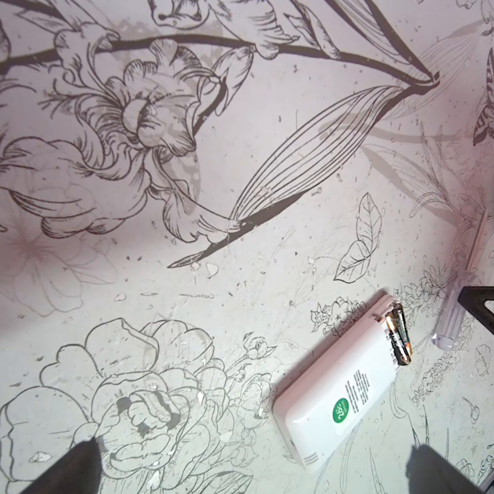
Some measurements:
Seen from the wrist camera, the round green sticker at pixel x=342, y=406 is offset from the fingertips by 6.2 centimetres to the right.
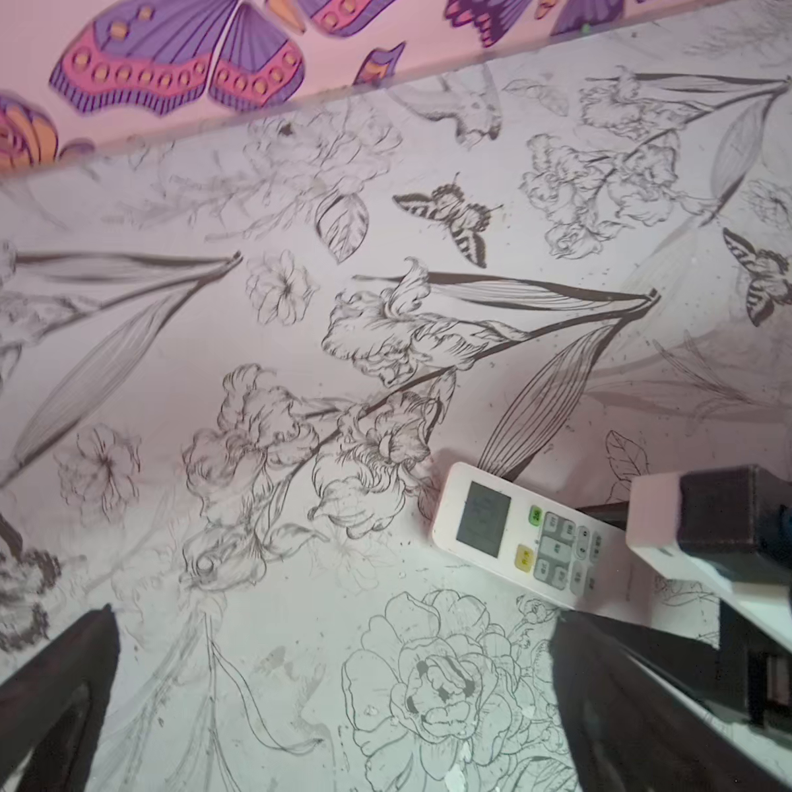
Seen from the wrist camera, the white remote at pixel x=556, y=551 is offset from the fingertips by 14.0 centimetres to the right.
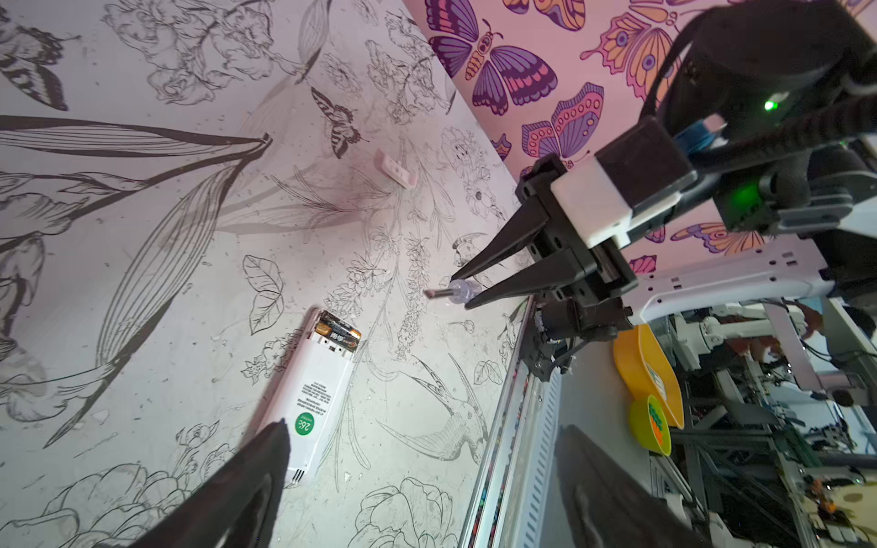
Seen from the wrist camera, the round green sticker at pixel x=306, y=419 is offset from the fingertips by 9.1 centimetres to the left.
